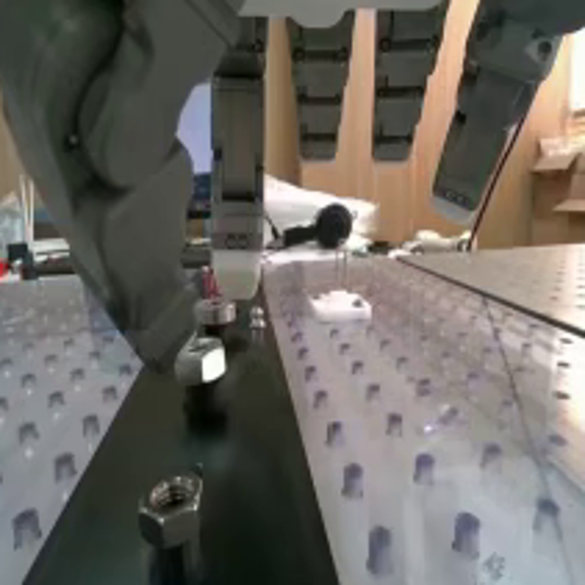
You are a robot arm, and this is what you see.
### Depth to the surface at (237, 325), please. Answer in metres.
Estimated at 0.239 m.

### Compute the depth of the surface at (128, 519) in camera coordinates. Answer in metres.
I'd estimate 0.100 m.

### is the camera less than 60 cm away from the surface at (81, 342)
yep

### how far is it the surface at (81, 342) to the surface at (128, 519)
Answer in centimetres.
I'd say 17.7 cm.

